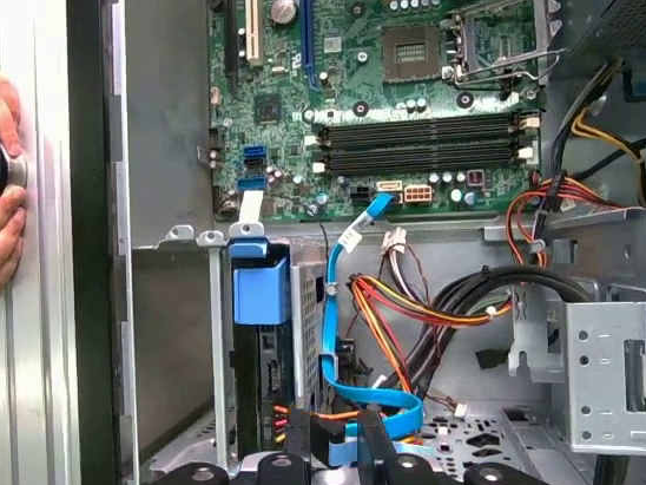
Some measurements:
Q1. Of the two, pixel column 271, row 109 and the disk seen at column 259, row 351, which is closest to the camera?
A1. The disk seen at column 259, row 351 is the nearer one.

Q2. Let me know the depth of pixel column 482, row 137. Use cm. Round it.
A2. I'd estimate 33 cm.

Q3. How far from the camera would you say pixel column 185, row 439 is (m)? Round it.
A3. Roughly 0.26 m from the viewpoint.

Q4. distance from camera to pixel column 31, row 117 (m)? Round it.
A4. The depth is 0.42 m.

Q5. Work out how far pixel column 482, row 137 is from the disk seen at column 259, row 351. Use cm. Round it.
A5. Around 22 cm, point to point.

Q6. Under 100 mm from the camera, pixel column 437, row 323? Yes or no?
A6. no

